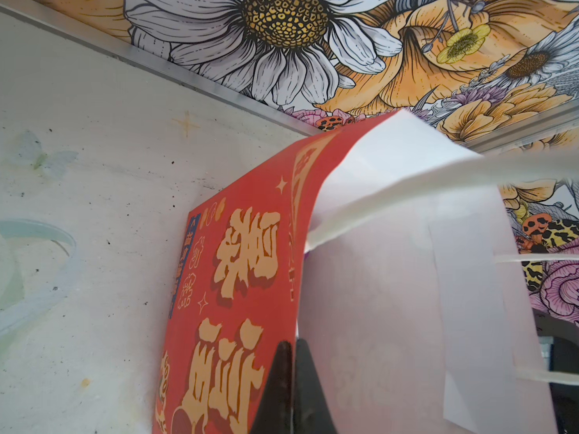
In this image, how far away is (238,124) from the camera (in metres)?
0.389

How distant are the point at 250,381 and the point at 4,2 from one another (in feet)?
1.293

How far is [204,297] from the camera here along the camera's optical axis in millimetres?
191

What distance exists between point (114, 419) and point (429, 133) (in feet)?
1.080

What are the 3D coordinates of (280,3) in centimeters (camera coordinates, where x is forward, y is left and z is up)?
(29.1, 1.1, 22.7)

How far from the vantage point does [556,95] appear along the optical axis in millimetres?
483

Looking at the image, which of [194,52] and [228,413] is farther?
[194,52]

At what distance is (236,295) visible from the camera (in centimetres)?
14.6

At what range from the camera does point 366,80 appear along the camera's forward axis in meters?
0.413

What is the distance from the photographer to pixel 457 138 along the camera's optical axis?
61.9 cm

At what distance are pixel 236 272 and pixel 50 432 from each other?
0.207 metres

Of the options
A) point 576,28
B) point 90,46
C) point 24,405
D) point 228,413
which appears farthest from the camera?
point 576,28

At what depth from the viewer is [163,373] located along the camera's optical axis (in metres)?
0.243

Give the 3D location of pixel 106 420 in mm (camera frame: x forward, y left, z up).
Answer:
(233, 156, -163)

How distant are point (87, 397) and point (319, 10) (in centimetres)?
42.8

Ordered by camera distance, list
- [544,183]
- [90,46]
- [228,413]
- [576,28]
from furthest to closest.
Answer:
1. [544,183]
2. [576,28]
3. [90,46]
4. [228,413]

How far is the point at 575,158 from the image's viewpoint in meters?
0.090

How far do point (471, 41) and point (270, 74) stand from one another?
0.286 meters

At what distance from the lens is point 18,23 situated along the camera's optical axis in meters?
0.249

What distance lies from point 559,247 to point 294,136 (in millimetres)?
576

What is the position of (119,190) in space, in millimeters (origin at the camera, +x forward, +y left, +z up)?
(274, 176, 26)

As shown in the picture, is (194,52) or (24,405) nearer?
(24,405)

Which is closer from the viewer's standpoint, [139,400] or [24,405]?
[24,405]
